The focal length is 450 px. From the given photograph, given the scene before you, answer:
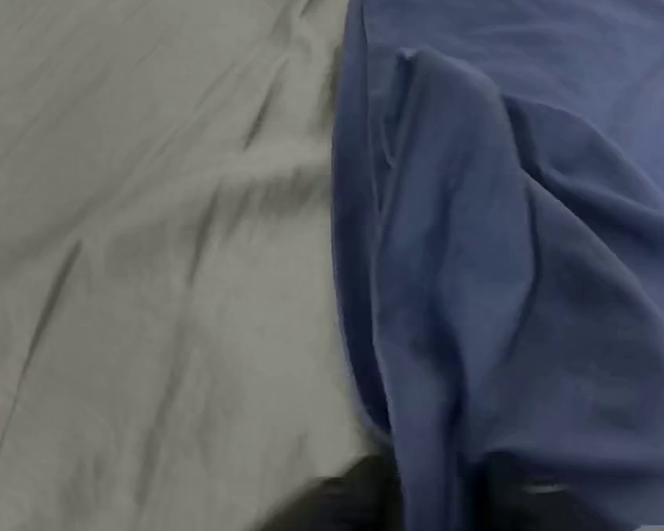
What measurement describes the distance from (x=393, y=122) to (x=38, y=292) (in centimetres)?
14.0

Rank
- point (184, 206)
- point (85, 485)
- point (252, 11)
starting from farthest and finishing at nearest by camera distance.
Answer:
1. point (252, 11)
2. point (184, 206)
3. point (85, 485)

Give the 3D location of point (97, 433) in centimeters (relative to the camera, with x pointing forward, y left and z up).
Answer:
(12.1, 7.4, -4.9)

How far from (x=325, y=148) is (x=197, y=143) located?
0.046 metres

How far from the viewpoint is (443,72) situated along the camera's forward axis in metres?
0.161

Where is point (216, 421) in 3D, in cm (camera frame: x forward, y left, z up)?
(12.4, 3.5, -4.4)

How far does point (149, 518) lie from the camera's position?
11.2 centimetres

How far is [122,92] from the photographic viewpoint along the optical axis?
0.163 metres

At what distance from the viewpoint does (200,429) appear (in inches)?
4.83

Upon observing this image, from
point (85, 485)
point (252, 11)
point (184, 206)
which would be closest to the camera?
point (85, 485)

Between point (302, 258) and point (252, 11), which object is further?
point (252, 11)

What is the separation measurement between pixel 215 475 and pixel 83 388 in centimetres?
4.9

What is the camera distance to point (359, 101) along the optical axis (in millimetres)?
164

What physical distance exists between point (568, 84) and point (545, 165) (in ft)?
0.175

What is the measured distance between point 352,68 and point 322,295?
0.306 feet

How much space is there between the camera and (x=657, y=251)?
162mm

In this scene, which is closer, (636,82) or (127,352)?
(127,352)

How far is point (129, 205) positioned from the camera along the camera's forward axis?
0.479 feet

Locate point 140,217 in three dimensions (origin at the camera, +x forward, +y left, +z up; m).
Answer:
(0.145, 0.065, 0.016)

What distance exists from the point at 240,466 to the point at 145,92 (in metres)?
0.140

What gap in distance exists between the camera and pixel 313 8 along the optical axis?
0.181 m

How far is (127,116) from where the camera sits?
0.159 metres
